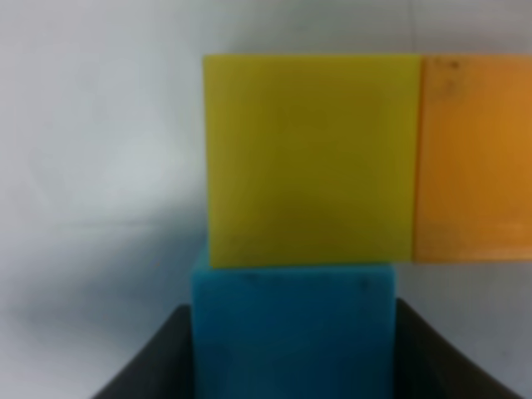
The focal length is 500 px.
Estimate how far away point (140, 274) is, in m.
0.133
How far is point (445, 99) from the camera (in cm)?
9.9
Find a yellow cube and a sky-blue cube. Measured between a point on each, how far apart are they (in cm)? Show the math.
Yellow cube: at (309, 159), depth ≈ 9.5 cm
Sky-blue cube: at (293, 328), depth ≈ 9.7 cm
Difference across the image ≈ 3.3 cm
Depth difference = 9.7 - 9.5 = 0.2 cm
Distance = √(difference across the image² + depth difference²) = √(3.3² + 0.2²) = 3.3 cm
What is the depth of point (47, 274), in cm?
13.2
